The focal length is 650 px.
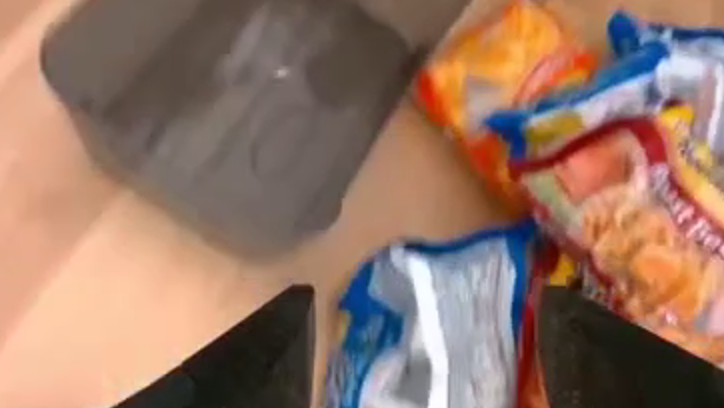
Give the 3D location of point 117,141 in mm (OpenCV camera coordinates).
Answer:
(-123, -32, 324)

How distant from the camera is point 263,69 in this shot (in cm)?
37.3

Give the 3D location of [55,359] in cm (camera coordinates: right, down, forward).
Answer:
(-13.9, 7.0, 29.4)

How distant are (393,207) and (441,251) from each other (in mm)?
63

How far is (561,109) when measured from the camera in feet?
1.119

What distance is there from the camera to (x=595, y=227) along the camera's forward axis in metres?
0.307

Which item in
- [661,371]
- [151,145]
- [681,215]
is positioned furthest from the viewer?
[151,145]

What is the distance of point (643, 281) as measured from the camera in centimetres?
29.5

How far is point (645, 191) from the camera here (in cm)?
30.5

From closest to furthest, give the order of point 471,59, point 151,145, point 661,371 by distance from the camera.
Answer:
point 661,371 < point 151,145 < point 471,59

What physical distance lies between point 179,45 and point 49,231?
12.4 centimetres

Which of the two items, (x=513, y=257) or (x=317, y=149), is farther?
(x=317, y=149)

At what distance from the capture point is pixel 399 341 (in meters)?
0.307

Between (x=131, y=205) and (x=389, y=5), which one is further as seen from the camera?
(x=389, y=5)

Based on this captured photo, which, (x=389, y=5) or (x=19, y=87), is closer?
(x=19, y=87)

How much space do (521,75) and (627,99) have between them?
0.061 meters

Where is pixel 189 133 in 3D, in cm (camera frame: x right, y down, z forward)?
(-9.2, -3.8, 34.6)

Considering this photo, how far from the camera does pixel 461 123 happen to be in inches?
14.79

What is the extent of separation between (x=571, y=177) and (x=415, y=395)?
129 mm

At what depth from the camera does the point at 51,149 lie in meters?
0.324

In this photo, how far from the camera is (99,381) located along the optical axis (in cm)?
29.6

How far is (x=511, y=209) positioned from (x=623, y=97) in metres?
0.088

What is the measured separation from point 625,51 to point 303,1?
21.4 cm
